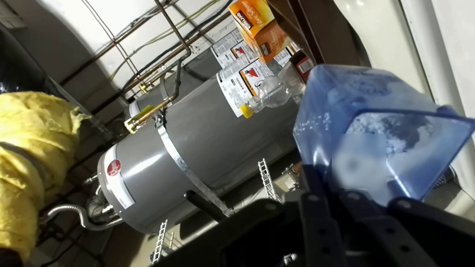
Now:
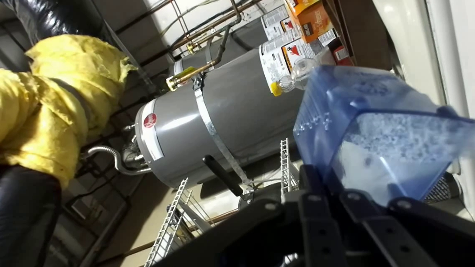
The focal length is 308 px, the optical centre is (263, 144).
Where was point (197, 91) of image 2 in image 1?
[161, 128]
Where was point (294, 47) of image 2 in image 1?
[251, 70]
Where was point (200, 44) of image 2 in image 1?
[153, 83]
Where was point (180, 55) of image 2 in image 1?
[133, 97]
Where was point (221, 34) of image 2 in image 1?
[173, 70]
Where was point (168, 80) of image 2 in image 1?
[126, 122]
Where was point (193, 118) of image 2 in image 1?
[161, 157]
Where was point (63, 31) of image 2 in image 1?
[2, 90]
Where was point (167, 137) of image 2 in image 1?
[135, 181]
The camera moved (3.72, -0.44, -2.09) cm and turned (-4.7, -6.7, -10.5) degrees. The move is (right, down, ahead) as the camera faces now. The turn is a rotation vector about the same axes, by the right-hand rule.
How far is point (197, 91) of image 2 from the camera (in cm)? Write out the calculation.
Match in image 1: (161, 128)
Lens distortion: small
Without the rotation = (161, 128) rotated by (4.7, 6.7, 10.5) degrees = (205, 89)
Parallax in x = 205 - 197 = 8 px, too small to triangulate
Depth by eye ≈ 135.4 cm
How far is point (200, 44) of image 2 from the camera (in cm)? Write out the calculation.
Match in image 1: (153, 83)
Lens distortion: small
Without the rotation = (153, 83) rotated by (4.7, 6.7, 10.5) degrees = (205, 43)
Parallax in x = 205 - 200 = 5 px, too small to triangulate
Depth by eye ≈ 216.8 cm
